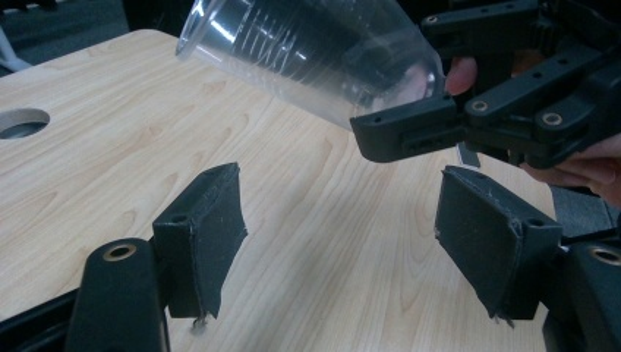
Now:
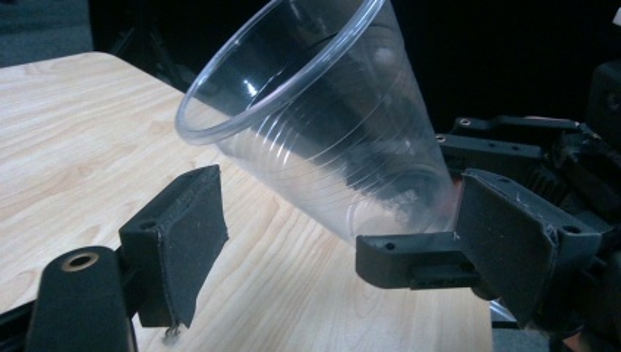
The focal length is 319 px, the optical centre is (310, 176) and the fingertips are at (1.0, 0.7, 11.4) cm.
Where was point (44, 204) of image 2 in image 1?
[130, 159]
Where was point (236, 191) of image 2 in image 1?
[291, 135]
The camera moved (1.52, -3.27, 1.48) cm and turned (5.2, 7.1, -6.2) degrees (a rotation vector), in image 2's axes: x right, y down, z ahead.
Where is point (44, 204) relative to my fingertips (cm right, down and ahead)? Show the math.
Same point in image 1: (130, 159)
Lens distortion: small
With the camera's turn undone = (130, 159) rotated by (-5.2, -7.1, 6.2) degrees = (76, 165)
Parallax in y = 165 - 204 = -39 px
Pixels from centre = 165 - 176 = -11 px
Depth = (focal length * move down - pixels from centre * move ahead) / parallax = (319 * (-3.27) - (-11) * 1.48) / (-39) = (-1043.13 - (-16.28)) / (-39) = -1026.85 / (-39) = 26.3 cm
Right of the camera ~ -22.2 cm
Down from the camera ~ 2.3 cm
From the fingertips = (right, down, depth) - fingertips = (-22.2, 2.3, 26.3) - (1.0, 0.7, 11.4) = (-23.2, 1.6, 14.9) cm
If I closed now, would that point be between the fingertips? no
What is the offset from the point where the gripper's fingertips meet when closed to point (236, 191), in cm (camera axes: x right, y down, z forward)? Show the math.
Same point in image 1: (291, 135)
Lens distortion: small
With the camera's turn undone = (291, 135) rotated by (-5.2, -7.1, 6.2) degrees = (254, 160)
Parallax in y = 160 - 191 = -31 px
Pixels from centre = 160 - 176 = -16 px
Depth = (focal length * move down - pixels from centre * move ahead) / parallax = (319 * (-3.27) - (-16) * 1.48) / (-31) = (-1043.13 - (-23.68)) / (-31) = -1019.45 / (-31) = 32.9 cm
Right of the camera = (x - centre x) * depth / focal length = (236 - 310) * 32.9 / 319 = -7.6 cm
Down from the camera = (y - centre y) * depth / focal length = (191 - 176) * 32.9 / 319 = 1.5 cm
From the fingertips = (right, down, depth) - fingertips = (-7.6, 1.5, 32.9) - (1.0, 0.7, 11.4) = (-8.6, 0.8, 21.5) cm
If I closed now, would that point be between the fingertips? no
